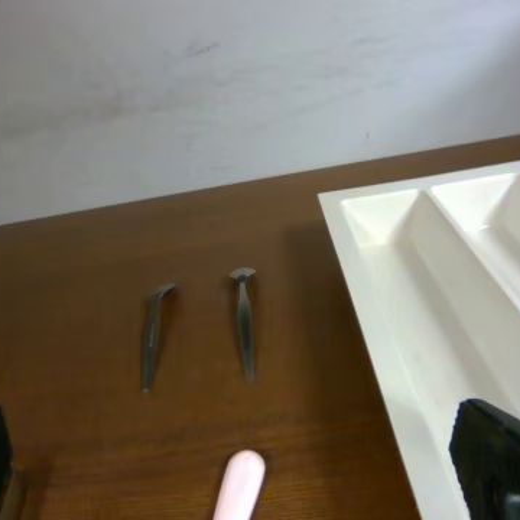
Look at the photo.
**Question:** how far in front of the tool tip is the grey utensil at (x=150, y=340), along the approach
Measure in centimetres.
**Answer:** about 24.0 centimetres

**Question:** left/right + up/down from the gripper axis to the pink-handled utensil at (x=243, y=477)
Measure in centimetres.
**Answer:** 0.5 centimetres right / 14.7 centimetres down

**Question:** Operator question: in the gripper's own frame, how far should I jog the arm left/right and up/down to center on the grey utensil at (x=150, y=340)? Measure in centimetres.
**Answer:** 6.7 centimetres left / 15.1 centimetres down

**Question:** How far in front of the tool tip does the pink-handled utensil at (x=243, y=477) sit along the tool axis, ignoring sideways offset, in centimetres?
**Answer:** about 10.7 centimetres

